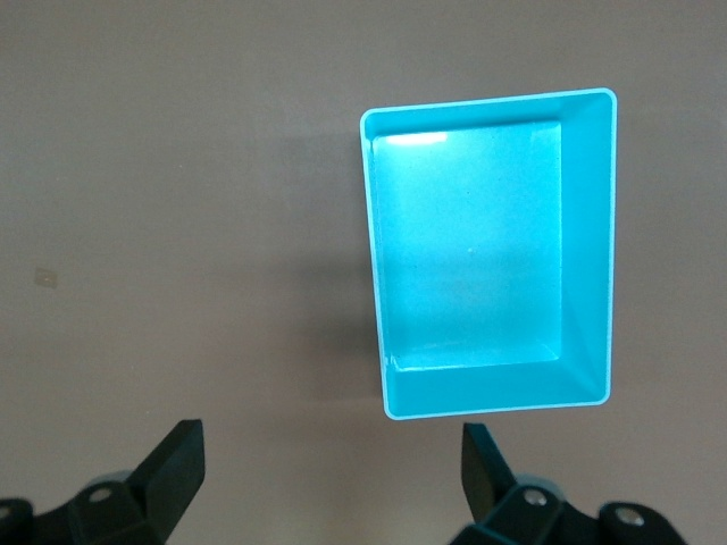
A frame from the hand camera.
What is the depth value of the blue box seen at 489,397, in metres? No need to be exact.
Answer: 0.48
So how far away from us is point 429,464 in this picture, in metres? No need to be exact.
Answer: 0.59
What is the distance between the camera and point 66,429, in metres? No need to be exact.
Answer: 0.59
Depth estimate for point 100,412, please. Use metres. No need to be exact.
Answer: 0.58
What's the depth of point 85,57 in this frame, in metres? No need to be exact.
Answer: 0.50
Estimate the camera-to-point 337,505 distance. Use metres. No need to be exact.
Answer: 0.60
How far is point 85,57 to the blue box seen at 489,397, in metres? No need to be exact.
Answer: 0.60
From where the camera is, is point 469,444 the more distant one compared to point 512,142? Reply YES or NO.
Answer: NO
